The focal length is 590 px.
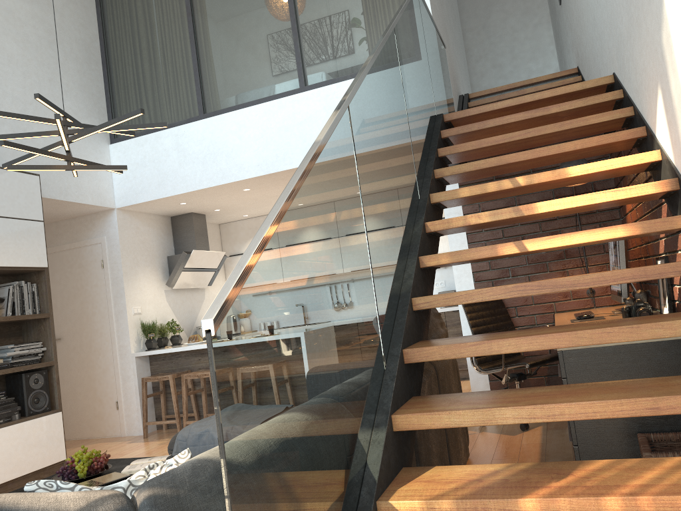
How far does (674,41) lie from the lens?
2.23 meters

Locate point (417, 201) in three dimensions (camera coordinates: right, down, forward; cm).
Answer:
(39, -27, 299)

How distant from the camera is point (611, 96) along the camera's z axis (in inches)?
138

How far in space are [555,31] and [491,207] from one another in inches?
179

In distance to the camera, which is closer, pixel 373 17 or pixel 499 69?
pixel 373 17

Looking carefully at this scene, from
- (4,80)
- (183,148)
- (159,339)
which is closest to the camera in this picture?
(4,80)

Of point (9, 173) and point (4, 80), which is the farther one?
point (4, 80)

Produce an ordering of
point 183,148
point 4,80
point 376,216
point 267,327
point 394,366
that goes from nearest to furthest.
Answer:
point 267,327, point 394,366, point 376,216, point 4,80, point 183,148

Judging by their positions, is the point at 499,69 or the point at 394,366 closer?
the point at 394,366

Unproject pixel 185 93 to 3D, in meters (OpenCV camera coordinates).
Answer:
(-1.61, -1.68, 6.12)

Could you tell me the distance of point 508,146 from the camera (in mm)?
3579

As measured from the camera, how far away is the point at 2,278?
4869 mm

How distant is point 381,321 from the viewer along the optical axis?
2054mm

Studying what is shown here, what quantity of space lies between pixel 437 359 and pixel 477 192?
124 cm

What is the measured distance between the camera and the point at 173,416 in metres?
6.17

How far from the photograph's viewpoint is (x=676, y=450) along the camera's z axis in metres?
2.52

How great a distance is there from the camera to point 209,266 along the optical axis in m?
7.36

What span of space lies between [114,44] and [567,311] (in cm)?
538

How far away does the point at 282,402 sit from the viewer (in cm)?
127

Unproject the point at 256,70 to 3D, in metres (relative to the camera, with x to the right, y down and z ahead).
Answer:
(-0.83, -1.83, 5.84)

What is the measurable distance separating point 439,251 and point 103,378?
4089mm

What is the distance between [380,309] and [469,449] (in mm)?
2231

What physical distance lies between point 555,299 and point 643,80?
2.26 metres
